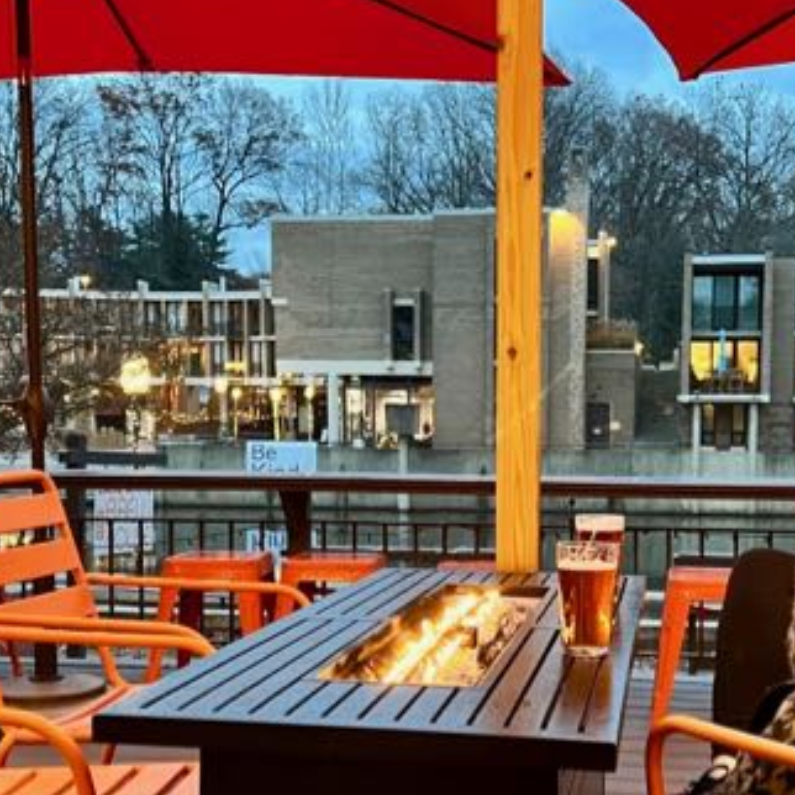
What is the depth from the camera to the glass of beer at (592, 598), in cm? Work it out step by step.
Edge pixels: (587, 540), (587, 656)
True size parallel to the image plane ~ 18.2 cm
Size in pixels = 656 - 540 = 116 px
Focal length ~ 1240 px
Depth = focal length * true size / size in pixels = 1240 * 18.2 / 116 = 194.6 cm
